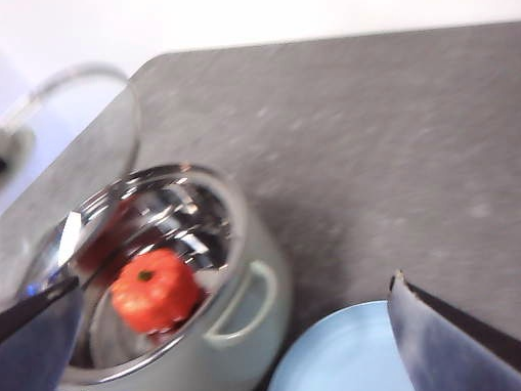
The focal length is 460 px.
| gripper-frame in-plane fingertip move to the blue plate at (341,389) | right: 9.0 cm, down: 22.2 cm |
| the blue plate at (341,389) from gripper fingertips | 30.9 cm |
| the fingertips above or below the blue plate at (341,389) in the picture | above |
